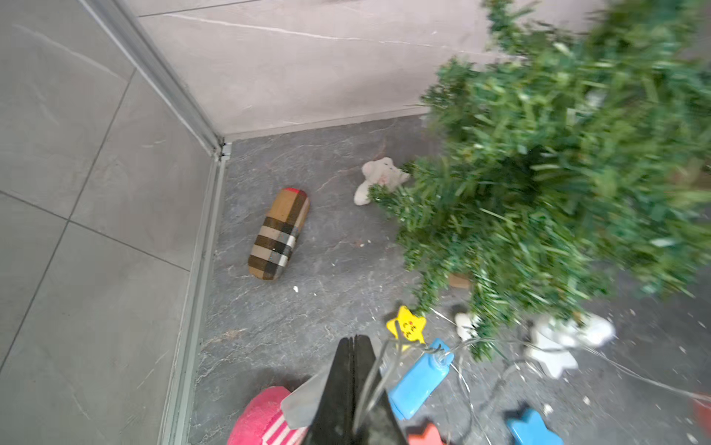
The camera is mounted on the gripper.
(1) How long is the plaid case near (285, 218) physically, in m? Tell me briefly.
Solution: The maximum extent of the plaid case near (285, 218) is roughly 0.156 meters.
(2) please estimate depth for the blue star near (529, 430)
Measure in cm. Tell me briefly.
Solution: From the lens, the blue star near (529, 430) is about 30.4 centimeters away.
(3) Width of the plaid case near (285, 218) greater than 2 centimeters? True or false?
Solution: true
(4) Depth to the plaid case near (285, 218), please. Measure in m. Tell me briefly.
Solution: Looking through the camera, the plaid case near (285, 218) is about 0.430 meters away.
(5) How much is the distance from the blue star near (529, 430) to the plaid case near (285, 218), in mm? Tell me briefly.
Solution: distance from the blue star near (529, 430) to the plaid case near (285, 218) is roughly 430 millimeters
